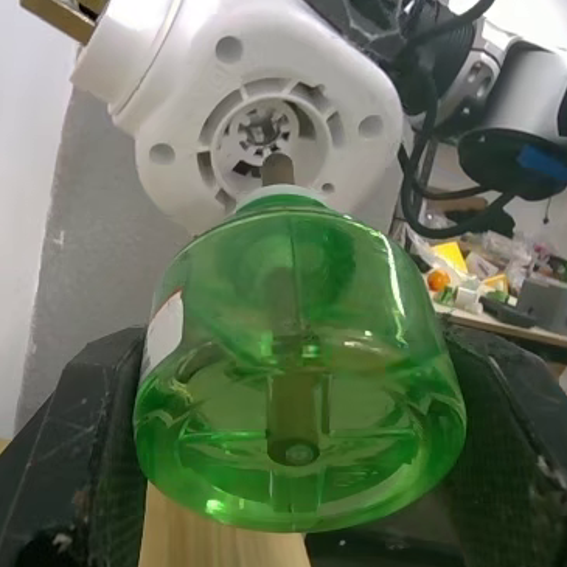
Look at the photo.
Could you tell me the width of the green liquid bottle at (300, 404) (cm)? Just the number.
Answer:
3.8
